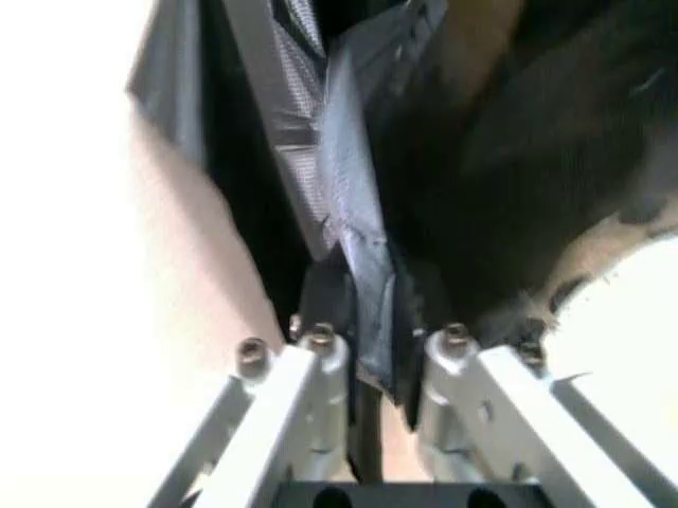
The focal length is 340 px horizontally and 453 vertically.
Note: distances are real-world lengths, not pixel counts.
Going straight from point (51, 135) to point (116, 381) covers 3.7in.
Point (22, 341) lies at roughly 5.8in from the camera.
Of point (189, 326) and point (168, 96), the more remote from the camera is point (189, 326).
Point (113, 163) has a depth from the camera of 6.8in.
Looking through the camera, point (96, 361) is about 6.6in away.
